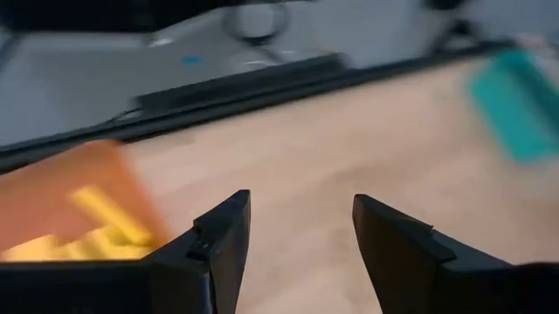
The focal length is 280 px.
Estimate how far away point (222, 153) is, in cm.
33.2
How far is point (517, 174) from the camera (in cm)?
45.3
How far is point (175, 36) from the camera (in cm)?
143.3
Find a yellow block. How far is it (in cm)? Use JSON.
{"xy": [96, 203], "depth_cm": 27.5}
